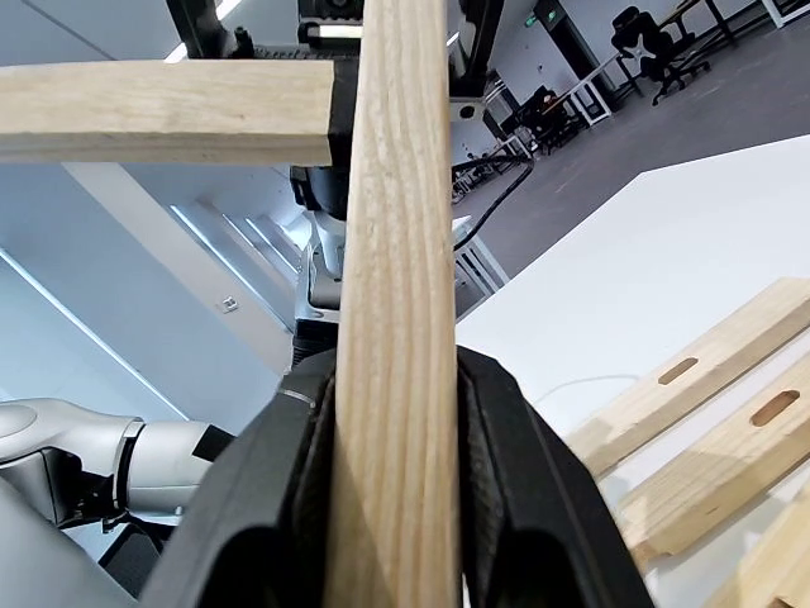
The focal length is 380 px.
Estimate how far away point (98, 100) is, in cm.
11.5
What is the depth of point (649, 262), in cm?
45.5
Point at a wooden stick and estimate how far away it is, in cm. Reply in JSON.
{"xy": [757, 328], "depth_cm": 25.6}
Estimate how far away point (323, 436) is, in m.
0.066
